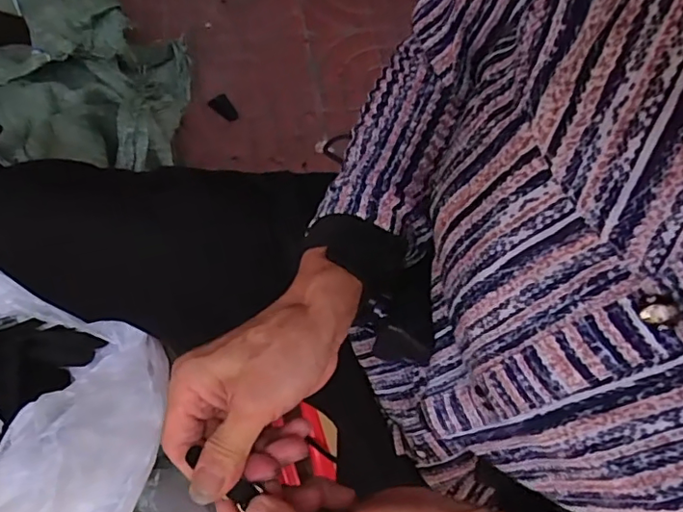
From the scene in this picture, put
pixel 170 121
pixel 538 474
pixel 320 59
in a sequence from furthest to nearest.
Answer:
pixel 320 59, pixel 170 121, pixel 538 474

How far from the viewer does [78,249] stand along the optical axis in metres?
0.44

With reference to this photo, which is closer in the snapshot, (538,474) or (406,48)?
(538,474)

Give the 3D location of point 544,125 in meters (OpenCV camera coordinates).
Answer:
(0.066, -0.043, 0.203)

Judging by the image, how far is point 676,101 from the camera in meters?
0.18

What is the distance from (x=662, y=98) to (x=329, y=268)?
15.7 cm

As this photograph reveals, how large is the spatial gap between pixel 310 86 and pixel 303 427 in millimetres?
815

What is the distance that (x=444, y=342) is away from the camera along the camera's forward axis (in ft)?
1.02

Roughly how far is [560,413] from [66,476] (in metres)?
0.33

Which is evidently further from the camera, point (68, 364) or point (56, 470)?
point (68, 364)

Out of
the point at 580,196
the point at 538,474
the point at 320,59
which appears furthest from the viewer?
the point at 320,59

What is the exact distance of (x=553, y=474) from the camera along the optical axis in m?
0.25

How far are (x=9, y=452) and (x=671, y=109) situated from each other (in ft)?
1.46

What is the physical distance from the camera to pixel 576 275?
0.22 meters

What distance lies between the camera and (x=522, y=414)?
9.59 inches

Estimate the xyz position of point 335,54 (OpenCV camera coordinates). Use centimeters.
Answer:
(-2.0, -37.0, 104.3)

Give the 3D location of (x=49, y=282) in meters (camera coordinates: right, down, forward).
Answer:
(-0.257, 0.023, 0.445)

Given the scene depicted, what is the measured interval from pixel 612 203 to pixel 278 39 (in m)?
0.94

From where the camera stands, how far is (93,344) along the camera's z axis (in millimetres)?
480

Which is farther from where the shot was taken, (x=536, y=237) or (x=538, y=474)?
(x=538, y=474)

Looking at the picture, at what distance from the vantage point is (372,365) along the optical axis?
380mm

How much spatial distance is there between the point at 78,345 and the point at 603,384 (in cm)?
43.4

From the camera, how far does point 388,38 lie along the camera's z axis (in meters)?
1.07
